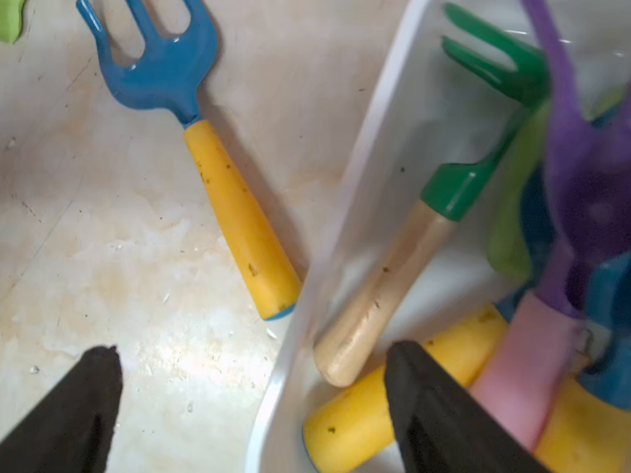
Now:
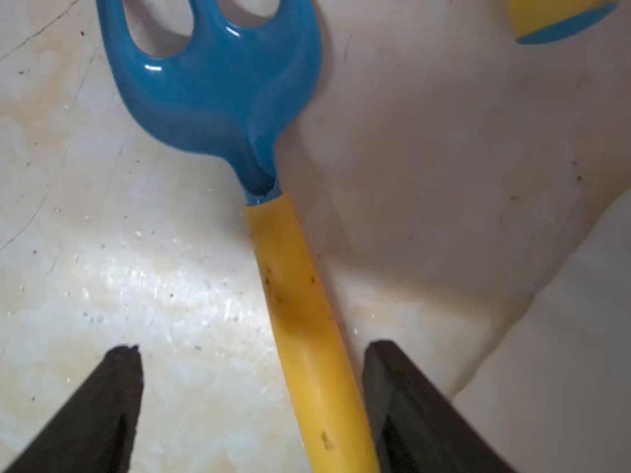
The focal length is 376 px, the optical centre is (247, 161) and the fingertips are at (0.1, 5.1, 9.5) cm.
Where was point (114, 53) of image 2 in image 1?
[108, 75]
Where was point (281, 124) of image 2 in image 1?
[197, 82]
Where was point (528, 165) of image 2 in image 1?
[363, 66]
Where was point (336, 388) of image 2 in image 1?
[253, 231]
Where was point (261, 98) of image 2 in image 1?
[184, 71]
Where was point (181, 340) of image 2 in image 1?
[171, 249]
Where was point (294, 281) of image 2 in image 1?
[215, 168]
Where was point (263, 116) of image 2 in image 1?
[186, 81]
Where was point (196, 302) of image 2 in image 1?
[176, 218]
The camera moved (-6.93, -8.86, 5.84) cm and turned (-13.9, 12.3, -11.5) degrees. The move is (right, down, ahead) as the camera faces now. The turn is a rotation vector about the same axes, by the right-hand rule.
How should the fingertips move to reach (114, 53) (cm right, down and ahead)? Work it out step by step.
Match in image 1: (108, 75)
Lens distortion: small
With the camera's turn undone = (108, 75) rotated by (13.9, -12.3, 11.5) degrees = (21, -88)
Shift in y = -88 - 53 = -141 px
Pixels from centre = -88 - 161 = -249 px
Depth = (focal length · move down - pixels from centre · move ahead) / shift = (376 · (-8.86) - (-249) · 5.84) / (-141) = (-3331.36 - (-1454.16)) / (-141) = -1877.2 / (-141) = 13.3 cm
Right of the camera ≈ -4.7 cm
Down from the camera ≈ -3.6 cm
Offset = (right, down, depth) - fingertips = (-4.7, -3.6, 13.3) - (0.1, 5.1, 9.5) = (-4.8, -8.7, 3.8) cm
Between the fingers? no
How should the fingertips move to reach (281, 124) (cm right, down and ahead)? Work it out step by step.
Match in image 1: (197, 82)
Lens distortion: small
With the camera's turn undone = (197, 82) rotated by (13.9, -12.3, 11.5) degrees = (132, -46)
Shift in y = -46 - 124 = -170 px
Pixels from centre = -46 - 161 = -207 px
Depth = (focal length · move down - pixels from centre · move ahead) / shift = (376 · (-8.86) - (-207) · 5.84) / (-170) = (-3331.36 - (-1208.88)) / (-170) = -2122.48 / (-170) = 12.5 cm
Right of the camera = (x - centre x) · depth / focal length = (281 - 247) · 12.5 / 376 = 1.1 cm
Down from the camera = (y - centre y) · depth / focal length = (124 - 161) · 12.5 / 376 = -1.2 cm
Offset = (right, down, depth) - fingertips = (1.1, -1.2, 12.5) - (0.1, 5.1, 9.5) = (1.0, -6.3, 3.0) cm
Between the fingers? no
